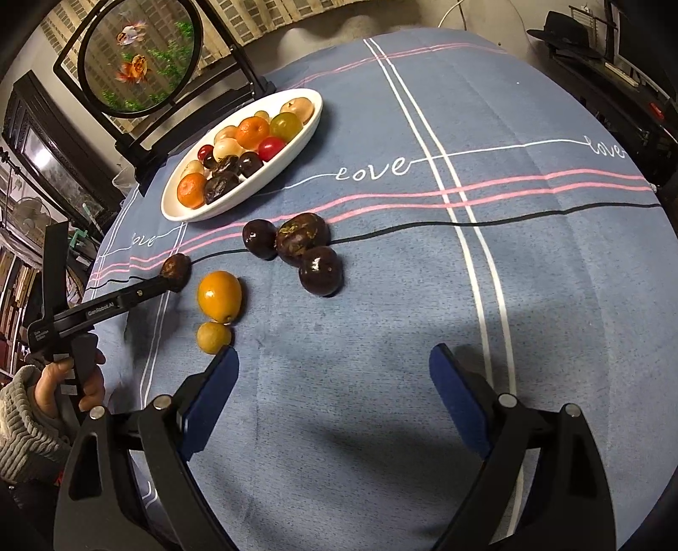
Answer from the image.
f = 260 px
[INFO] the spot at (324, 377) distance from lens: 15 cm
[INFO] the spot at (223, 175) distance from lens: 26 cm
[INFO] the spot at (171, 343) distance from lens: 22 cm
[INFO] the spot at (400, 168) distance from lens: 20 cm
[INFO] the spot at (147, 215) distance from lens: 38 cm
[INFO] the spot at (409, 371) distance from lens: 13 cm
